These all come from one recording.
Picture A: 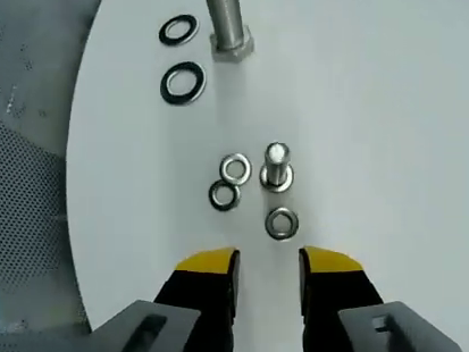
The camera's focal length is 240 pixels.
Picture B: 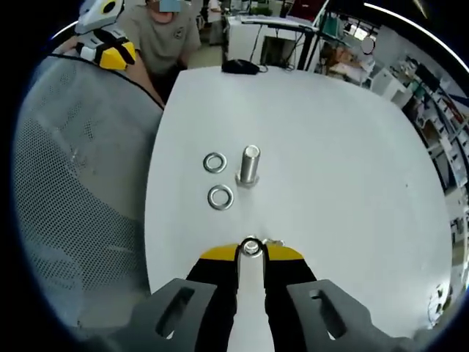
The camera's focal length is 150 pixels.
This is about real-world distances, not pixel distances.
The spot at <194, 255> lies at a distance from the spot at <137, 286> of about 12.0 cm.
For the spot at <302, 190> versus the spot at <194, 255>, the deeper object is the spot at <302, 190>.
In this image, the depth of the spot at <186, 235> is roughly 18.4 cm.
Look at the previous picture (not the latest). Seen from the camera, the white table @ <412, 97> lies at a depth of 13.6 cm.
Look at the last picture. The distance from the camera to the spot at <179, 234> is 18.3 cm.
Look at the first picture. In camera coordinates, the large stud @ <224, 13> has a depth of 11.7 cm.
